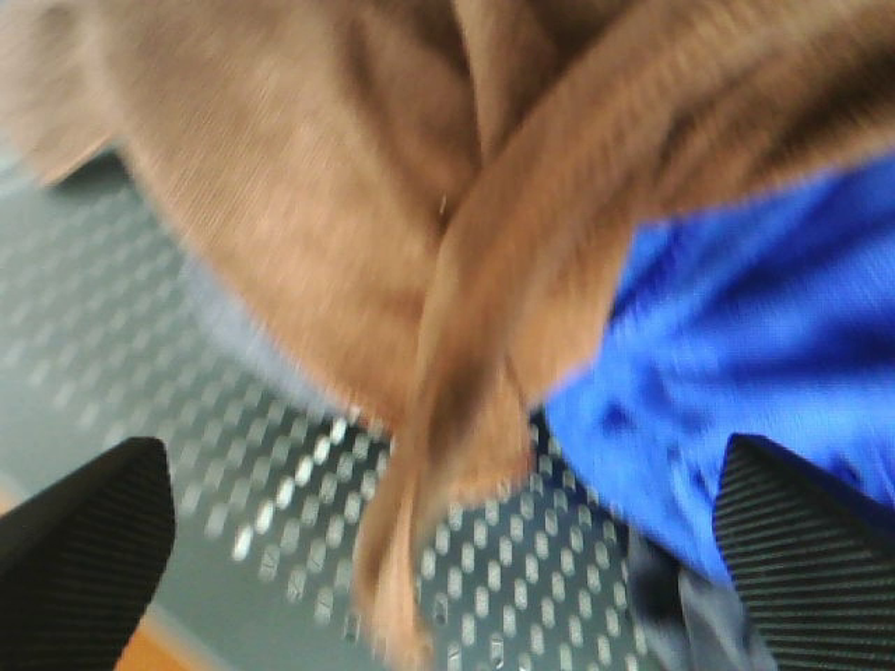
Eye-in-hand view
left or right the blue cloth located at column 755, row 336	Right
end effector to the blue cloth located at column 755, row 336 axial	5.5 cm
